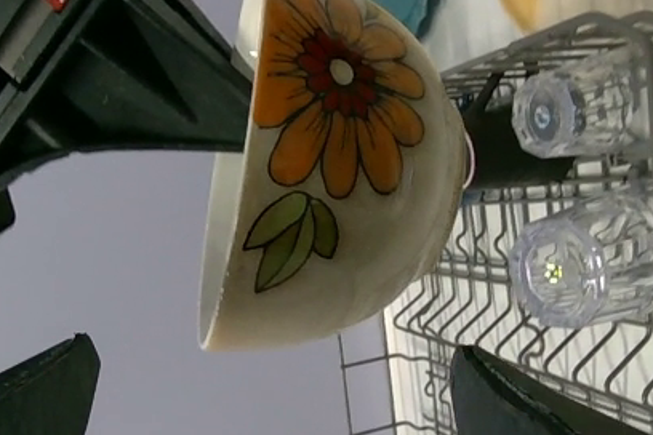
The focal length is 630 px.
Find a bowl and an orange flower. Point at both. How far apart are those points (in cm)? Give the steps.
Bowl: pixel (336, 203), depth ~ 14.2 cm
Orange flower: pixel (336, 83), depth ~ 14.1 cm
Offset across the image ~ 2.7 cm
Depth offset = 14.2 - 14.1 = 0.1 cm
Distance = sqrt(offset across the image**2 + depth offset**2) = sqrt(2.7**2 + 0.1**2) = 2.7 cm
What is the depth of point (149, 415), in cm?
72.6
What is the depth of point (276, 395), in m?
0.778
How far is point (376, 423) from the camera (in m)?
0.829
